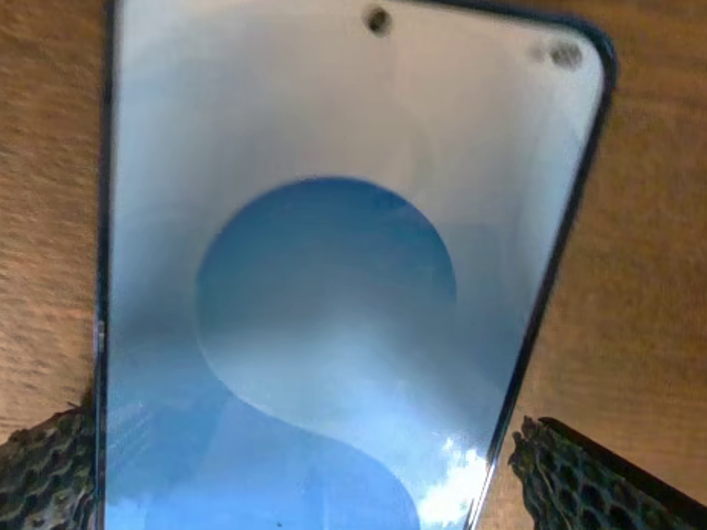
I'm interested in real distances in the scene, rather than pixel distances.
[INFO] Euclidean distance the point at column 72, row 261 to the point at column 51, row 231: 0.6 centimeters
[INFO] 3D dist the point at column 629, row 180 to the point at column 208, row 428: 9.1 centimeters
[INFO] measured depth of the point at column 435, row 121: 8.1 centimeters
